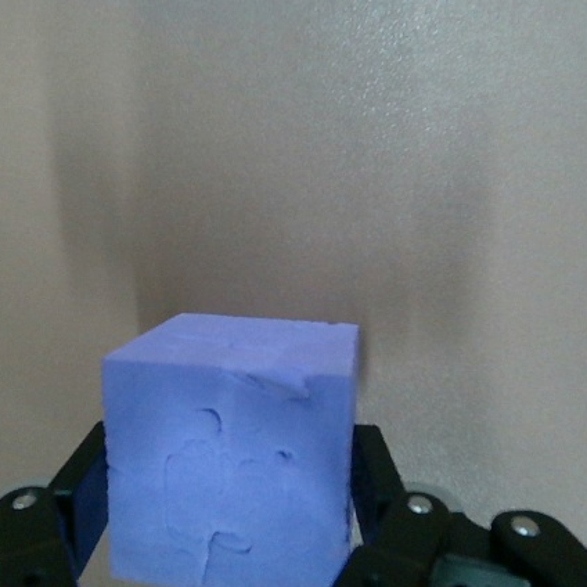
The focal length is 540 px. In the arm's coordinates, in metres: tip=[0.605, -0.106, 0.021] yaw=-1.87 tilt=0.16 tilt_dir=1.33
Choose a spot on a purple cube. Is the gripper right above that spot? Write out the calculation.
Purple cube: at (230, 456)
Going straight down, the gripper lands at: (237, 463)
Offset right in the image ≈ 0.006 m
Offset up in the image ≈ 0.018 m
Image right, in the arm's axes = (cos(yaw), sin(yaw)) = (cos(-1.87), sin(-1.87)) = (-0.295, -0.956)
Image up, in the arm's axes = (-sin(yaw), cos(yaw)) = (0.956, -0.295)
Move = offset right * image right + offset up * image up = 0.006 * (-0.295, -0.956) + 0.018 * (0.956, -0.295) = (0.015, -0.011) m
Target = tip + move = (0.605, -0.106) + (0.015, -0.011) = (0.620, -0.117) m
Distance to move = sqrt(0.015^2 + (-0.011)^2) = 0.019 m
Lined up (within 0.02 m)? 0.019 < 0.02, so yes
